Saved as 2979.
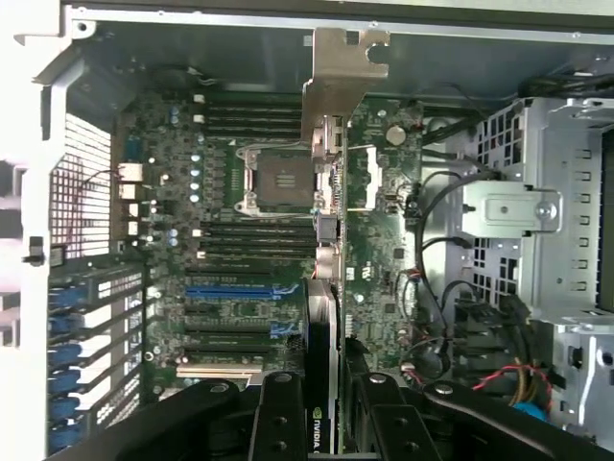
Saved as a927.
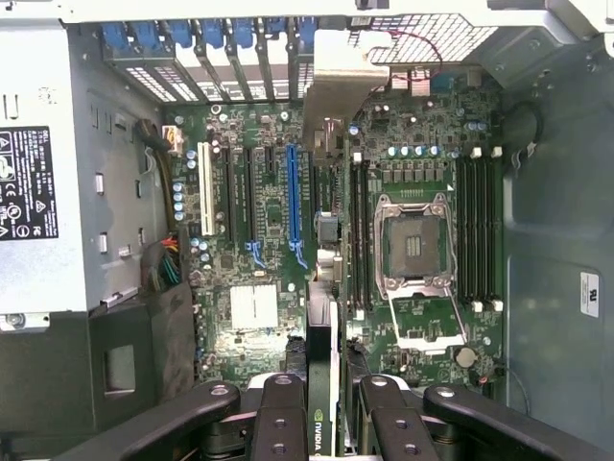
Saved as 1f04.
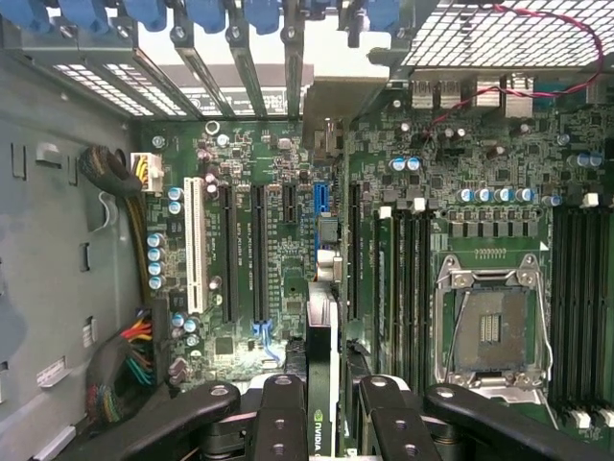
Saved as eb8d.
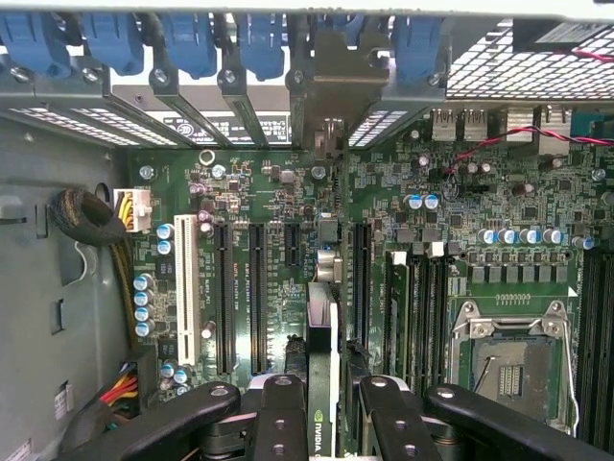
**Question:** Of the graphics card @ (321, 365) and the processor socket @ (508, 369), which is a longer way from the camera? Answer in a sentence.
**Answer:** Measured from the camera, the farther of the graphics card @ (321, 365) and the processor socket @ (508, 369) is the processor socket.

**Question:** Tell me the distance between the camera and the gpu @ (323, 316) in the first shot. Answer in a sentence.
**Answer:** The depth of the gpu @ (323, 316) in the first shot is 0.138 metres.

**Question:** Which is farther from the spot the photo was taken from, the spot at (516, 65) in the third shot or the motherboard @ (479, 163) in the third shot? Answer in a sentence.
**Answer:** Of the pair the spot at (516, 65) in the third shot and the motherboard @ (479, 163) in the third shot, the one farther out is the motherboard @ (479, 163) in the third shot.

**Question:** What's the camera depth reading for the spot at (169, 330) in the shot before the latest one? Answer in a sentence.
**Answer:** Looking through the camera, the spot at (169, 330) in the shot before the latest one is about 0.247 metres away.

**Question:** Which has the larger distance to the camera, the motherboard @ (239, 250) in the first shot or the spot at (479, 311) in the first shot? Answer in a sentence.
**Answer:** Between the spot at (479, 311) in the first shot and the motherboard @ (239, 250) in the first shot, the one that lies farther from the camera is the motherboard @ (239, 250) in the first shot.

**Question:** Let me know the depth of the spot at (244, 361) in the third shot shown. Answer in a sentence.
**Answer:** The spot at (244, 361) in the third shot shown appears at a camera distance of 0.255 metres.

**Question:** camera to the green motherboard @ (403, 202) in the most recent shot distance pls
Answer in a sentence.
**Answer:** In camera coordinates, the green motherboard @ (403, 202) in the most recent shot has a depth of 0.225 metres.

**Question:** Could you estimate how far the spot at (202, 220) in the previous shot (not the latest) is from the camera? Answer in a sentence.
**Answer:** The distance between the camera and the spot at (202, 220) in the previous shot (not the latest) comes out to 0.244 metres.

